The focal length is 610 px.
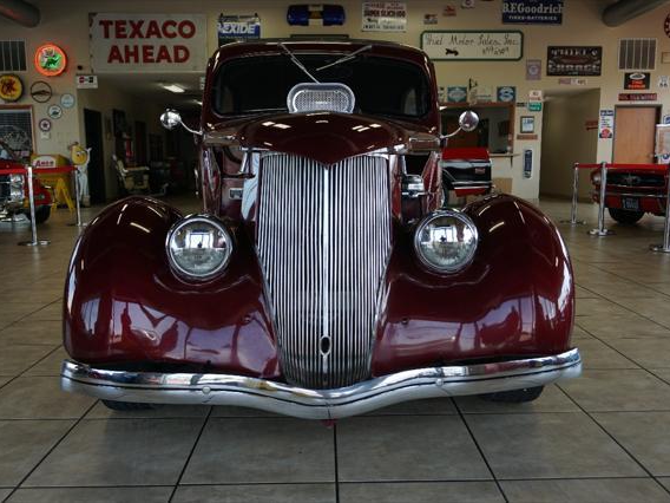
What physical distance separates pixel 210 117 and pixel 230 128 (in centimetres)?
43

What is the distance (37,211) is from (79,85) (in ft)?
15.8

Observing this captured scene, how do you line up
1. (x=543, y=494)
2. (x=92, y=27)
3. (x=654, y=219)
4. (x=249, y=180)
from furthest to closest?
1. (x=92, y=27)
2. (x=654, y=219)
3. (x=249, y=180)
4. (x=543, y=494)

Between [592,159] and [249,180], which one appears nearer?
[249,180]

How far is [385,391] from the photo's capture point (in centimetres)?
203

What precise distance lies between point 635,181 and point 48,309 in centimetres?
815

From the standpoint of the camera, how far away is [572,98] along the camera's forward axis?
17029mm

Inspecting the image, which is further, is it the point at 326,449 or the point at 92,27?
the point at 92,27

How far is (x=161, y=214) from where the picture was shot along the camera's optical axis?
2.55 metres

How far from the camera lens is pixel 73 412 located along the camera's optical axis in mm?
2757

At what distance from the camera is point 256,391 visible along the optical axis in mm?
2017

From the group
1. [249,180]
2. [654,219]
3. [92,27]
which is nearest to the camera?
[249,180]

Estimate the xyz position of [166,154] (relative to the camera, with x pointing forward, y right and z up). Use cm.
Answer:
(2396, -662, 383)

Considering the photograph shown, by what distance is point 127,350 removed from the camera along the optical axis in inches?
82.2

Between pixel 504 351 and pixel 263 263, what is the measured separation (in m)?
0.91

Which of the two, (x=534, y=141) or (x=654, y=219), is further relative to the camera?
(x=534, y=141)

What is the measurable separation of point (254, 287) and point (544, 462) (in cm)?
127

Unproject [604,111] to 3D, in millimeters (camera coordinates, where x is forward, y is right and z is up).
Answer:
(14974, 6626, 3436)

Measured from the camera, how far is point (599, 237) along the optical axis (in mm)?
8570

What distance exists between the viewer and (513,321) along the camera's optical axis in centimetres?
215

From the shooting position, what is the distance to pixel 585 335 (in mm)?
3900

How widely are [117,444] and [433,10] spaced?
13806 mm

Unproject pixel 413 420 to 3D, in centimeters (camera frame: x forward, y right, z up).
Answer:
(264, 34, -73)
